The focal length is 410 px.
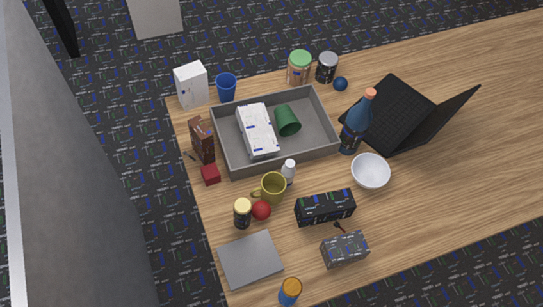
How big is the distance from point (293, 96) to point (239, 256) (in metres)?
0.614

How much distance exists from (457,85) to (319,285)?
0.984 metres

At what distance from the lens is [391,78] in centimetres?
158.6

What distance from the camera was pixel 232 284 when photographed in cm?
113.9

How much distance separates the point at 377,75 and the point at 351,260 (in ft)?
2.535

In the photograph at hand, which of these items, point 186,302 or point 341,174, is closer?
point 341,174

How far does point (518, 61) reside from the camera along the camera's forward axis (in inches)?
67.01

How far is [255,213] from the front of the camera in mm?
1225

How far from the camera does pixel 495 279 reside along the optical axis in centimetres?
216.2

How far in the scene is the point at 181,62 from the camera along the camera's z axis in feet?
9.101

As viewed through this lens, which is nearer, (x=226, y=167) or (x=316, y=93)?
(x=226, y=167)

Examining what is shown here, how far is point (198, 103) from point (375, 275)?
2.690ft

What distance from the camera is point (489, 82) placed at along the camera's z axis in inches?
64.15

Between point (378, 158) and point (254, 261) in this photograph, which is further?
point (378, 158)

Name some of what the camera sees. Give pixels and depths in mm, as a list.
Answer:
- box (324, 207): 1206 mm
- can (326, 67): 1479 mm

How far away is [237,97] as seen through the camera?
150.2 centimetres

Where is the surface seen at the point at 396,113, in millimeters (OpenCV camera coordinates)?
(458, -147, 1500)

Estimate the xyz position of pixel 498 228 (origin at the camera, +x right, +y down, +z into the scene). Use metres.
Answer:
(0.728, 0.241, 1.308)
